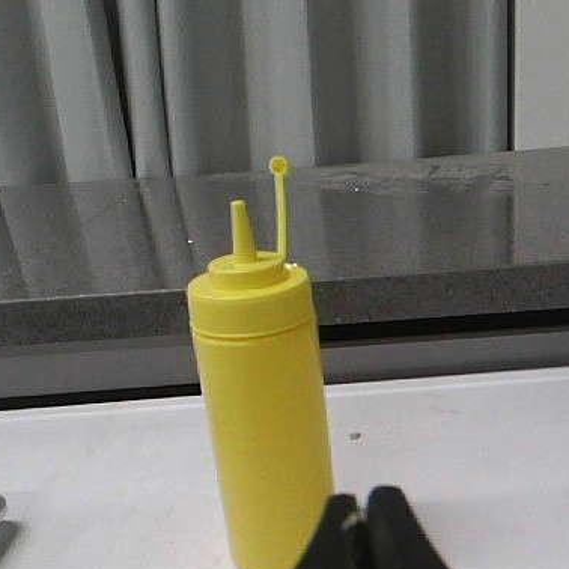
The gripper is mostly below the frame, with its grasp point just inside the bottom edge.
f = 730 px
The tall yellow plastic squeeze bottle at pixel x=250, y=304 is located 0.228 m from the end effector's fingertips.
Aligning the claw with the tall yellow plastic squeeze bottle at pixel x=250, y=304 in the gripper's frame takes 0.053 m left and 0.028 m down.
